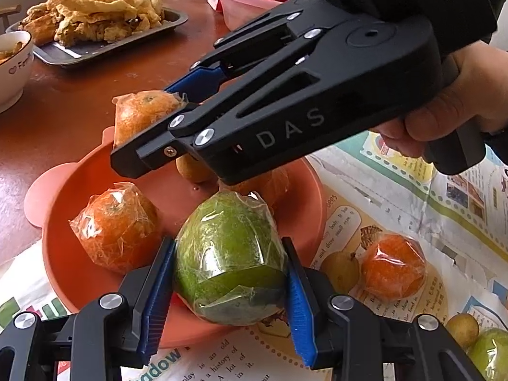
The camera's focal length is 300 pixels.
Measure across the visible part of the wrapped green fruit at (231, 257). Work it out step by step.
Physical size ~ 3.9 cm
Edge pixels: (175, 255), (285, 259)
Apparent size = sqrt((285 - 175)**2 + (259 - 255)**2) = 110 px
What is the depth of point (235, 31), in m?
0.169
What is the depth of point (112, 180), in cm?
17.4
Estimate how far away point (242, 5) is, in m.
0.302
